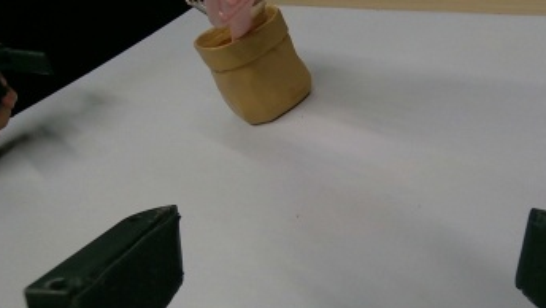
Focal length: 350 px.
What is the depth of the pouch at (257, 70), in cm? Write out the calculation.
Physical span: about 7.4 cm
Opposite edges: (242, 38), (280, 117)
Span in the image = sqrt((280 - 242)^2 + (117 - 38)^2) = 88 px
Depth = focal length * physical span / span in the image = 350 * 7.4 / 88 = 29.4 cm
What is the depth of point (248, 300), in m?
0.200
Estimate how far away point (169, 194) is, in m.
0.288
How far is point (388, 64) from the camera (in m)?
0.327
